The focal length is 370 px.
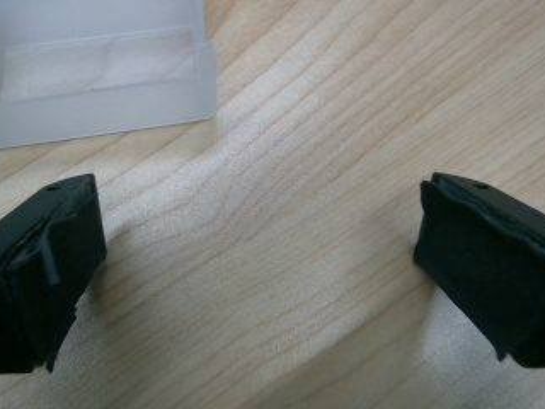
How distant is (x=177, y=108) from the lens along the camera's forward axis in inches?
4.19

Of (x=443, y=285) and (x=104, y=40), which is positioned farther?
(x=104, y=40)

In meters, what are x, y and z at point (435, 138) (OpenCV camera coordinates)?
(0.050, -0.020, 0.119)

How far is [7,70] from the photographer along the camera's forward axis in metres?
0.11

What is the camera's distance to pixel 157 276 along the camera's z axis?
0.309 ft

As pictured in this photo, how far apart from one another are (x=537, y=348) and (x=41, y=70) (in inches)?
5.84

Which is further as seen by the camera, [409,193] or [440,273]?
[409,193]

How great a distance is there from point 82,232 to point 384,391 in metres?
0.08

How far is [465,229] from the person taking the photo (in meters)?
0.08

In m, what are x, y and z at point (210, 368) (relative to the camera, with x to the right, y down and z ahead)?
(-0.015, 0.039, 0.088)

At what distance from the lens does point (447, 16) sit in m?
0.14

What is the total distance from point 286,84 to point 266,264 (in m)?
0.06

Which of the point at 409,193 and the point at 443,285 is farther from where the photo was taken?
the point at 409,193

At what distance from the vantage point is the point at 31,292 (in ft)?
0.19

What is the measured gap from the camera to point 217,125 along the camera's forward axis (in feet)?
0.37

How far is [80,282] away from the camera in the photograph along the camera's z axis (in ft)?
0.24

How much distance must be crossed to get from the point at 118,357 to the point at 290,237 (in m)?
0.05
